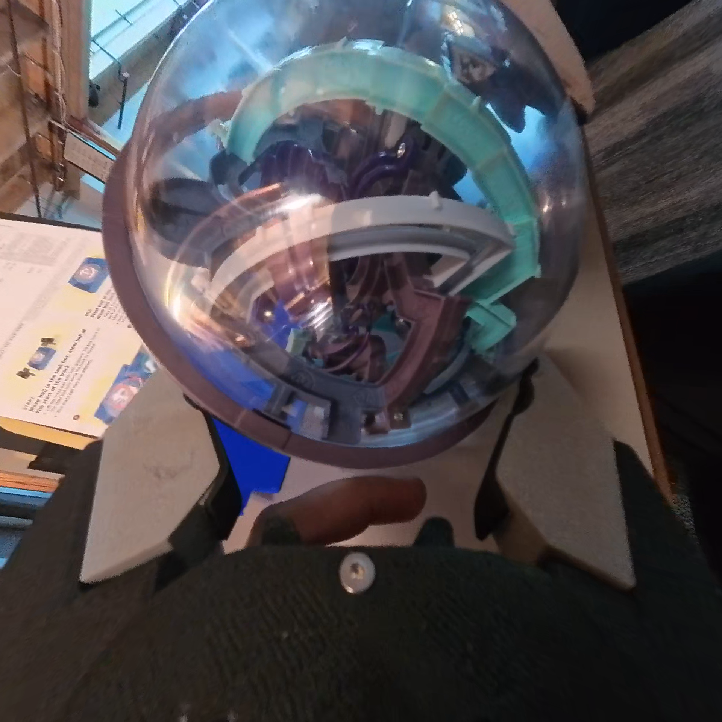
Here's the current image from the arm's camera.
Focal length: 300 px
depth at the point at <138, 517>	6.1 centimeters
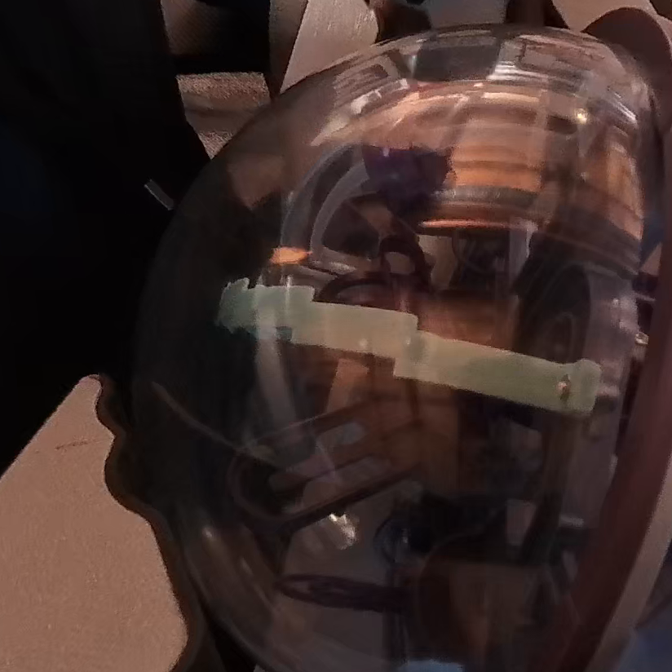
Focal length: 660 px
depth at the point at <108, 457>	10.7 centimeters
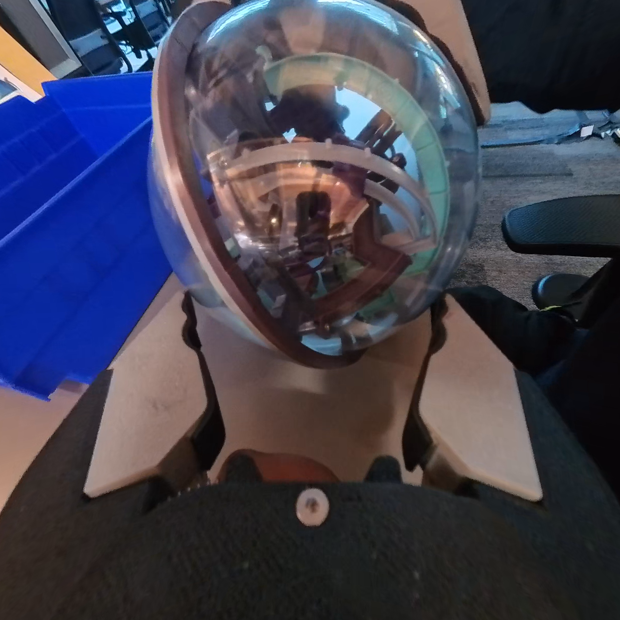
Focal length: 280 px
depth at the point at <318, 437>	16.2 centimeters
